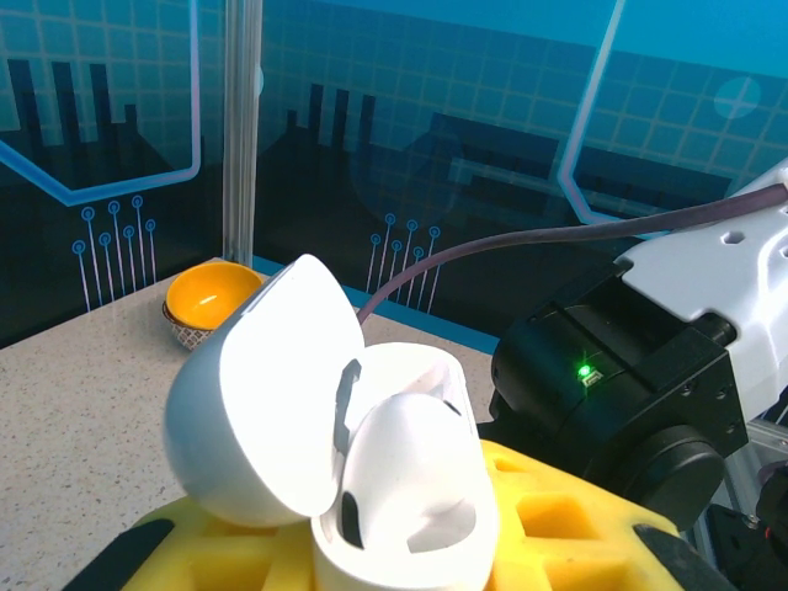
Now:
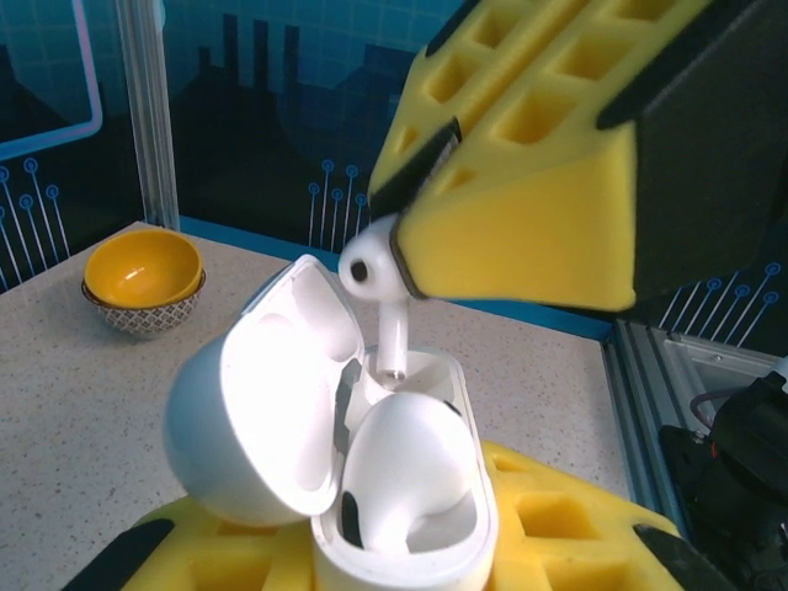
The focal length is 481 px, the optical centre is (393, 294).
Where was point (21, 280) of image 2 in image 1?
[113, 298]
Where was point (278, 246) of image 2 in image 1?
hidden
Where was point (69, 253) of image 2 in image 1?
[156, 278]
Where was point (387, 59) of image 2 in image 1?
[451, 126]
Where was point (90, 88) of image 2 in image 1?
[194, 140]
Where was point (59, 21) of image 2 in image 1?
[179, 87]
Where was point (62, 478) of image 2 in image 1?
[122, 471]
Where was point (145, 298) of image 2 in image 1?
[214, 321]
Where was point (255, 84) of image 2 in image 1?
[332, 143]
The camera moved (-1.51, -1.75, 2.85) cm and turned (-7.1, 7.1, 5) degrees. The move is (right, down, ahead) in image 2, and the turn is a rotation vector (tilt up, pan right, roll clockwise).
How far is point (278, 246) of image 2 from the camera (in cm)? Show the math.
In image 1: hidden, so can't triangulate
Estimated depth ≈ 75.1 cm
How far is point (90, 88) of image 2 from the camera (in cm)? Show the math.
In image 1: (194, 140)
Lens distortion: small
Without the rotation = (194, 140) rotated by (7.1, -7.1, -5) degrees = (90, 82)
Parallax in y = 82 - 88 = -6 px, too small to triangulate
Estimated depth ≈ 60.5 cm
